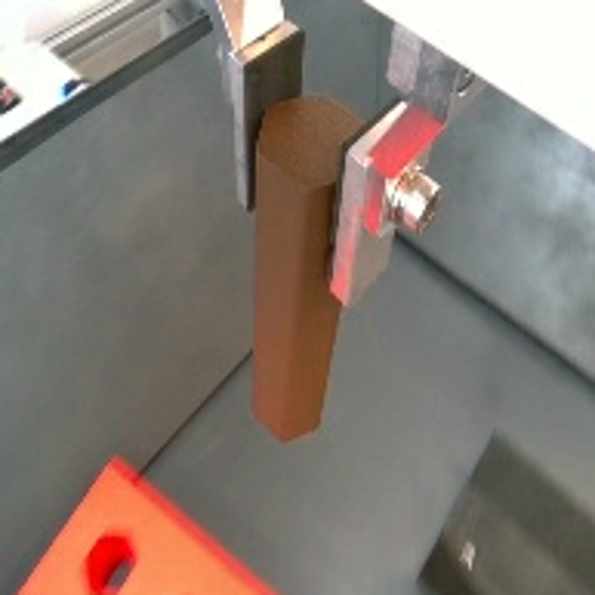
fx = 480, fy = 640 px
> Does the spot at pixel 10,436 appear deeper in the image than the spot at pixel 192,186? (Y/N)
N
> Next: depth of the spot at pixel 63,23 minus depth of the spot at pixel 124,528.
It's 45.5 cm farther away.
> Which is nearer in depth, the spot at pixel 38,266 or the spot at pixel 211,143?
The spot at pixel 38,266 is nearer the lens.
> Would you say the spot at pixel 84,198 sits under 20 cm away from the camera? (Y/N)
N
